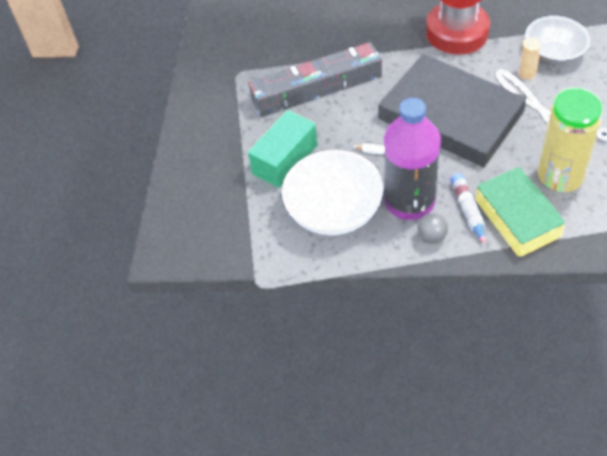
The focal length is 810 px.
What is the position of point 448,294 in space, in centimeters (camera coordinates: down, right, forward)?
(15.2, 33.3, 185.2)

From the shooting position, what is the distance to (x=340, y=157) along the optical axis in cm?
109.6

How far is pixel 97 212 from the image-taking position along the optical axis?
208.0 cm

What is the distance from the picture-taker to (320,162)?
1101mm

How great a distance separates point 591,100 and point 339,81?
0.386m

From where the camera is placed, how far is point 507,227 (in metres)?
1.019

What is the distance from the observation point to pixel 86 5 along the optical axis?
8.391ft

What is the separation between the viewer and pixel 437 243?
1032mm

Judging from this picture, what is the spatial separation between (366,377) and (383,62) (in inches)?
30.15

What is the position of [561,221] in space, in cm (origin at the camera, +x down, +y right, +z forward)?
(-0.7, 32.9, 101.1)

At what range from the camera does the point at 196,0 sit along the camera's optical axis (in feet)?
4.503

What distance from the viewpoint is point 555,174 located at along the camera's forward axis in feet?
3.435

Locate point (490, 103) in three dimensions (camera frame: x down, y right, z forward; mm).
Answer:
(-179, 270, 1139)

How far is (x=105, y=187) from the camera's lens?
2.124 metres
